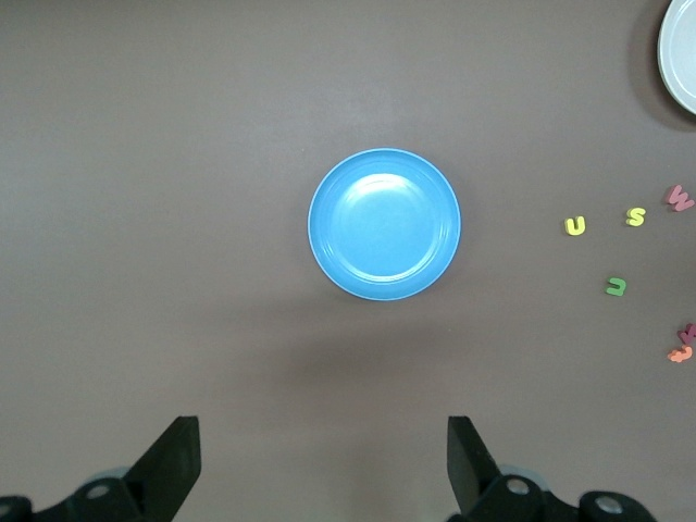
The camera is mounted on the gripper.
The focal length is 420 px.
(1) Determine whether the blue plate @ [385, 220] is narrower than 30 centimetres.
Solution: yes
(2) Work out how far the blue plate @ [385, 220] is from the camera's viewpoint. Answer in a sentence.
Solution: From the viewpoint of this photo, the blue plate @ [385, 220] is 56.3 centimetres away.
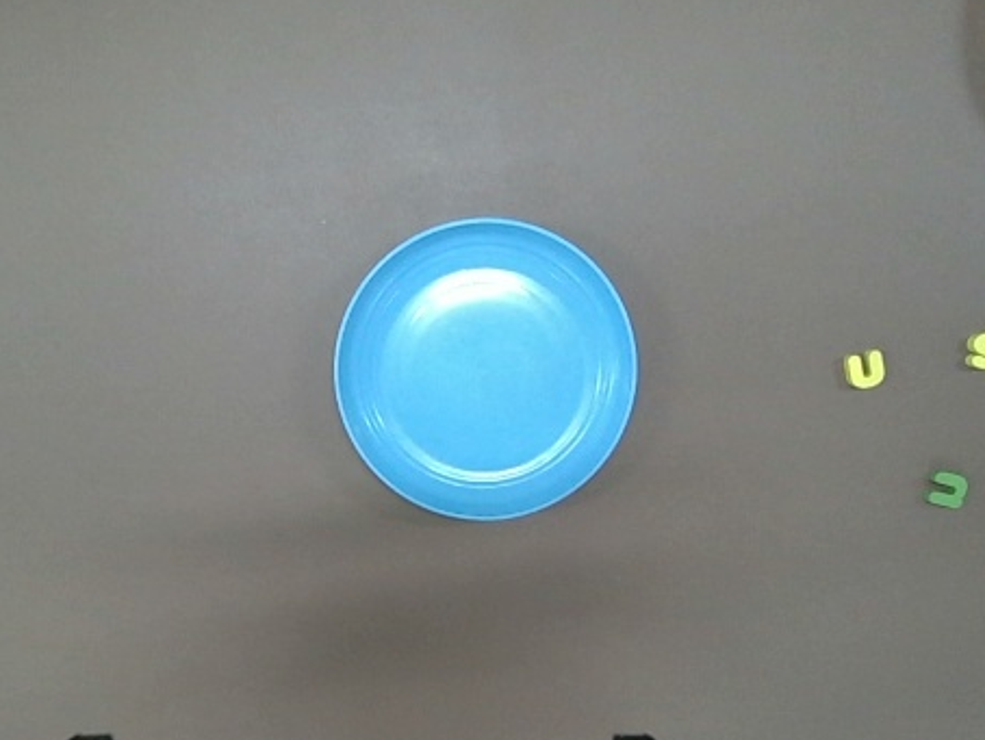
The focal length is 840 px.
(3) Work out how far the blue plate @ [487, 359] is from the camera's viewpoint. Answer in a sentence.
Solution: From the viewpoint of this photo, the blue plate @ [487, 359] is 56.6 centimetres away.
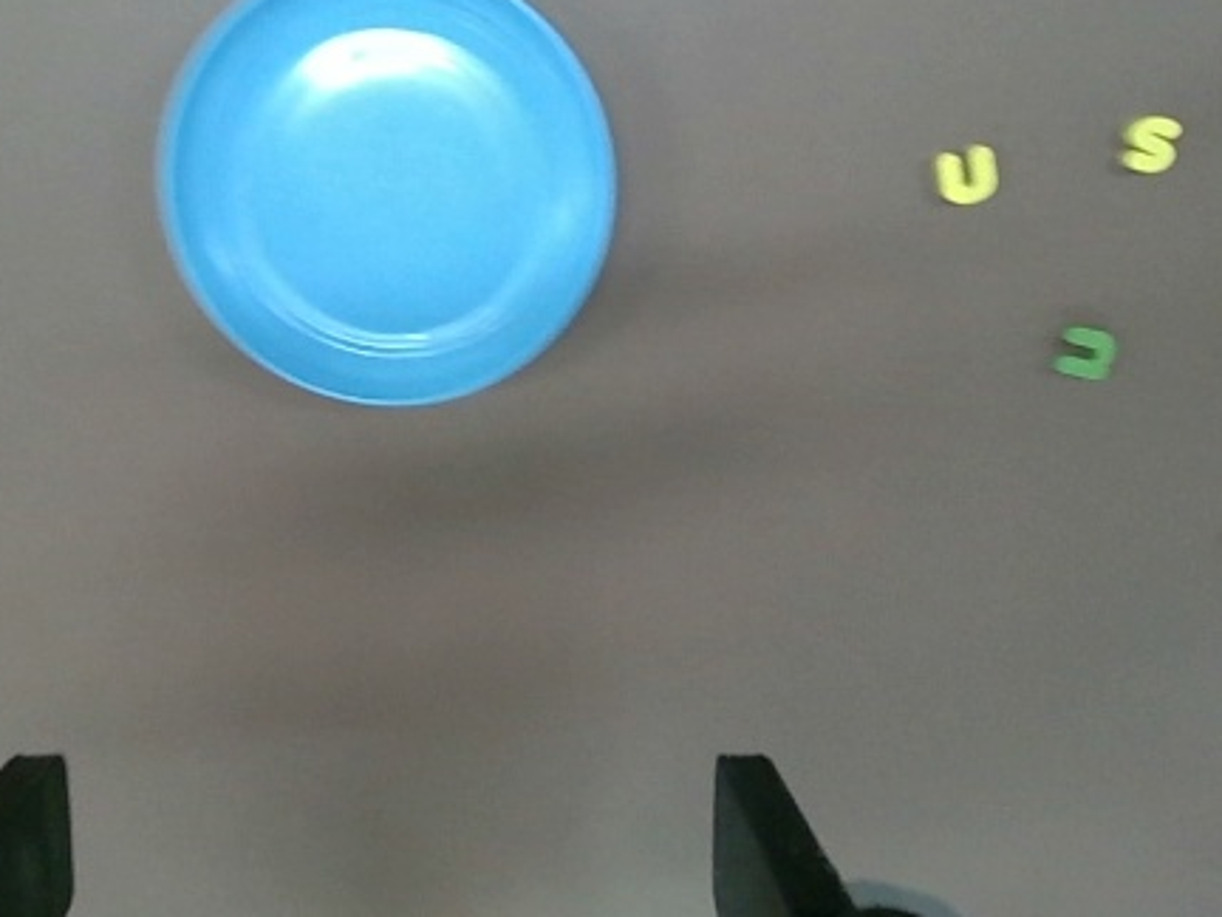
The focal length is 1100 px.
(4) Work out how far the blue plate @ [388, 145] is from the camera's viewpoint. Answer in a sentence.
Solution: From the viewpoint of this photo, the blue plate @ [388, 145] is 49.3 centimetres away.
